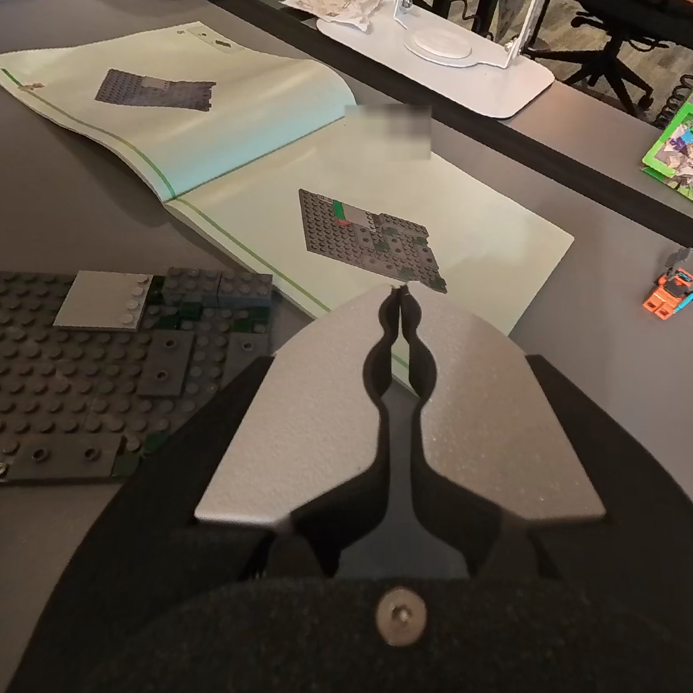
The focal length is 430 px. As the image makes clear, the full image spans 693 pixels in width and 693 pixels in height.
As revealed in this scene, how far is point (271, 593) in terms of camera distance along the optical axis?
0.181ft

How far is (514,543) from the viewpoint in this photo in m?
0.060

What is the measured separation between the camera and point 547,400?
81 mm

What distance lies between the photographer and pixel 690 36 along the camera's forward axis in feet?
3.489

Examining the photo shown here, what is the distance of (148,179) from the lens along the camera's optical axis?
0.814 ft

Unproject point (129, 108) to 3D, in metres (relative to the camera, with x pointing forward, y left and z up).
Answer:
(0.291, 0.140, 0.158)

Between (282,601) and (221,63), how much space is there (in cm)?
40.5

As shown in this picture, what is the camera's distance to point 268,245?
24.5 cm

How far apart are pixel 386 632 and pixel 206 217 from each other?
24.1 cm

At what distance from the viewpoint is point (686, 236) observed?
0.978ft

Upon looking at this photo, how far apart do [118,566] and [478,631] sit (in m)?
0.048

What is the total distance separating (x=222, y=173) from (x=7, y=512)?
0.202m

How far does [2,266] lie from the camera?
0.742 ft

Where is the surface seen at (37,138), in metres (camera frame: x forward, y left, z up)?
(0.280, 0.185, 0.128)

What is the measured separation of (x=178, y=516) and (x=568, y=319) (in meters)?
0.236

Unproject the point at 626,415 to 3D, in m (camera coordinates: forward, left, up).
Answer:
(0.209, -0.146, -0.035)

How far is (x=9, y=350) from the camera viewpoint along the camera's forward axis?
19.8 centimetres
